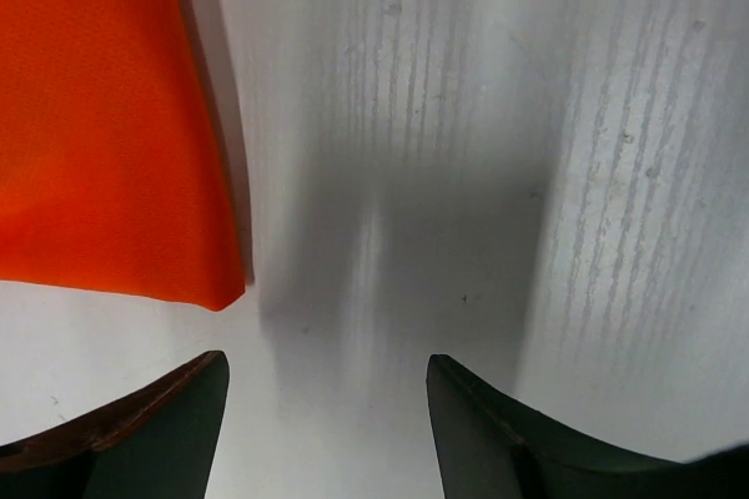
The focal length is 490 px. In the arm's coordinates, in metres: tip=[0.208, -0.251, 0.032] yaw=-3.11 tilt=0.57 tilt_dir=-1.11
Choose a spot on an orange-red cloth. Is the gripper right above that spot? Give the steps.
Orange-red cloth: at (88, 177)
Going straight down, the gripper lands at: (341, 339)
Error right in the picture ~ -0.077 m
Error up in the picture ~ 0.052 m
Picture right, in the arm's axes = (cos(yaw), sin(yaw)) = (cos(-3.11), sin(-3.11)) = (-1.000, -0.032)
Picture up, in the arm's axes = (-sin(yaw), cos(yaw)) = (0.032, -1.000)
Move = error right * picture right + error up * picture up = -0.077 * (-1.000, -0.032) + 0.052 * (0.032, -1.000) = (0.079, -0.050) m
Goal = tip + move = (0.208, -0.251) + (0.079, -0.050) = (0.287, -0.301) m
Length of the move = sqrt(0.079**2 + (-0.050)**2) = 0.093 m
Lined up (within 0.02 m)? 0.093 >= 0.02, so no
